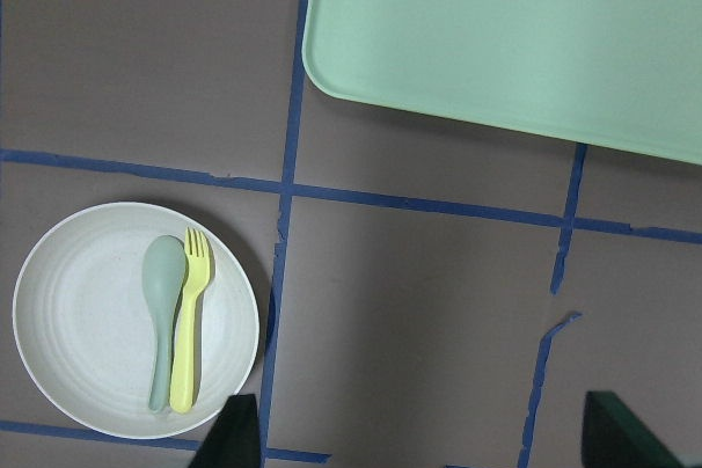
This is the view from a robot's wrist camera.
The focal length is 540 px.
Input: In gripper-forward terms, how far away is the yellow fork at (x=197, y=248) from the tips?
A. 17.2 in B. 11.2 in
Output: B. 11.2 in
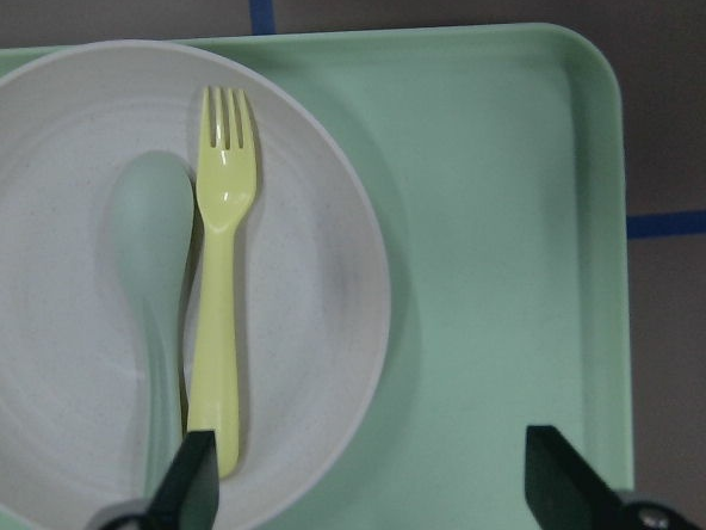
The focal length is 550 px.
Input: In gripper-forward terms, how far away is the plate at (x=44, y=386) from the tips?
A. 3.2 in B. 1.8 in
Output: A. 3.2 in
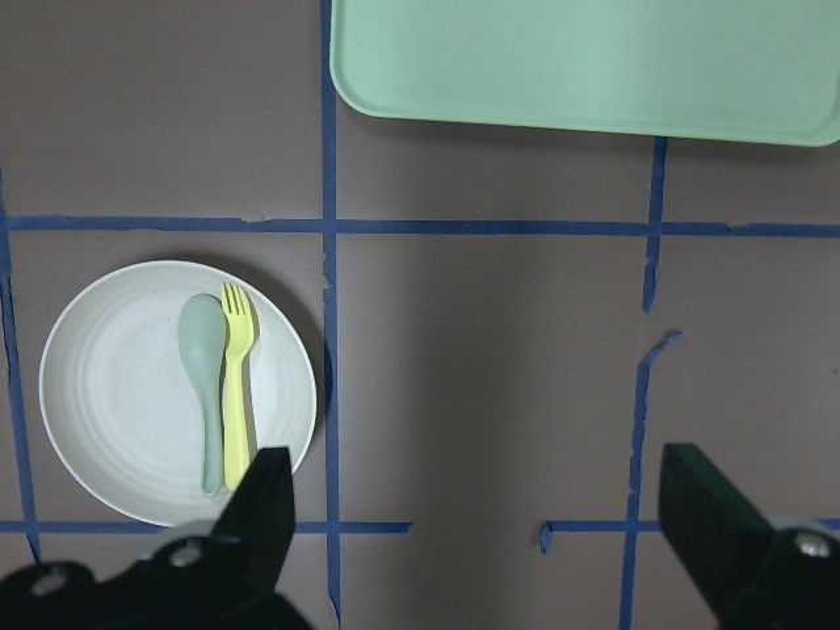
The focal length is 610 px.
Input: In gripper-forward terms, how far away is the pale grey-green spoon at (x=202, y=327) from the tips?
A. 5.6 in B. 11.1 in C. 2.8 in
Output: B. 11.1 in
